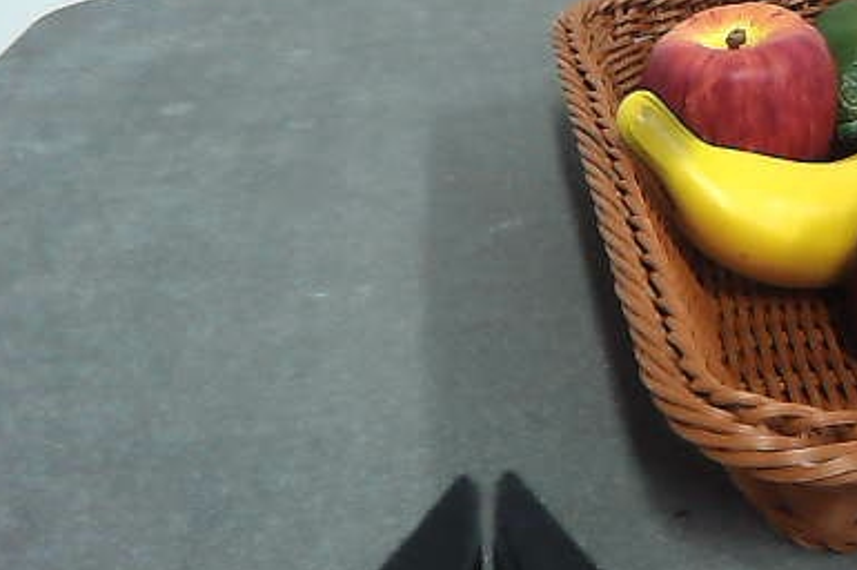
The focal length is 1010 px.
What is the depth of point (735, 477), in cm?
25.6
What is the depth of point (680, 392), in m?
0.221
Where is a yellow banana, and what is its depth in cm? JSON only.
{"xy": [780, 221], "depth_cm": 30.3}
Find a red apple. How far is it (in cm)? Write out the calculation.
Pixel: (746, 72)
Edge pixels: (651, 55), (834, 91)
Span in pixels = √((834 - 651)² + (91 - 55)²) = 187 px
Actual span ≈ 6.4 cm
Distance from the camera = focal length × actual span / span in pixels = 1010 × 6.4 / 187 = 34.6 cm
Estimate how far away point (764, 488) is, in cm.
24.8
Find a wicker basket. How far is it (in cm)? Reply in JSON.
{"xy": [851, 462], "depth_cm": 20.5}
